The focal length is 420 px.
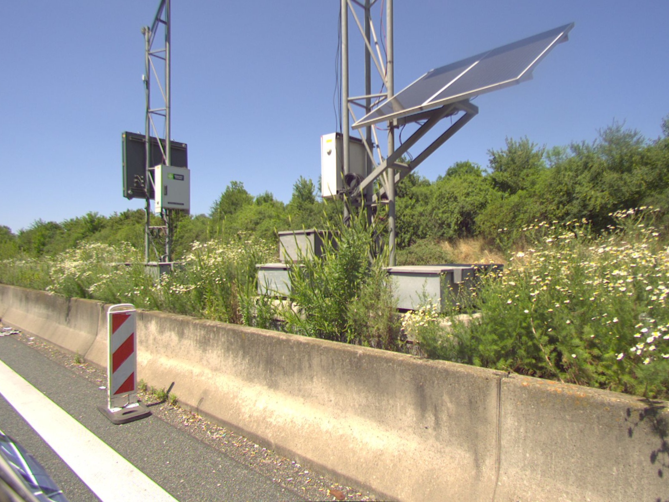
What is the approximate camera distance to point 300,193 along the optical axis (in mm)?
44448

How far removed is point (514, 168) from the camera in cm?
2783

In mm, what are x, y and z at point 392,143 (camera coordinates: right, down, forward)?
(542, -967, 3835)

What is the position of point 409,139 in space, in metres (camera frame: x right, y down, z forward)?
(0.65, -0.92, 3.54)

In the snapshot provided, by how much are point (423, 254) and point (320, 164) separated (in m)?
24.7

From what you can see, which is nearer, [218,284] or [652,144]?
[218,284]

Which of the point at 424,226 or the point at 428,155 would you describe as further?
the point at 424,226

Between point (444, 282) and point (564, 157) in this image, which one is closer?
point (444, 282)

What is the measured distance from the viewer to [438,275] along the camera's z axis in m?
2.97

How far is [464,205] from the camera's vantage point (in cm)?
2859

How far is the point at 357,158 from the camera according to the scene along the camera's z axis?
13.9 feet

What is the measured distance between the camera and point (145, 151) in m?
7.60

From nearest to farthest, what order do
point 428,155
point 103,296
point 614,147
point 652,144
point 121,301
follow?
point 428,155 < point 121,301 < point 103,296 < point 652,144 < point 614,147

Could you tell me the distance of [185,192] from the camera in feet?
23.5

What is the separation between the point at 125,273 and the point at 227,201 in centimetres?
5010

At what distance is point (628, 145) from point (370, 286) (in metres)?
25.8

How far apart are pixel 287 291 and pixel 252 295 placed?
0.43 metres

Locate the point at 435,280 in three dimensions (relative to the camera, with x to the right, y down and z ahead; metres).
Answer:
(0.71, 0.20, 2.91)

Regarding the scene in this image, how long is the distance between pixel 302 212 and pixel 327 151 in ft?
131

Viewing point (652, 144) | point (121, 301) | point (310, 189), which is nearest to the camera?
point (121, 301)

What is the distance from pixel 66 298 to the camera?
7287mm

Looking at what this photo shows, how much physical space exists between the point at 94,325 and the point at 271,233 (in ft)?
114

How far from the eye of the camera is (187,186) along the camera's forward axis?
7213 mm
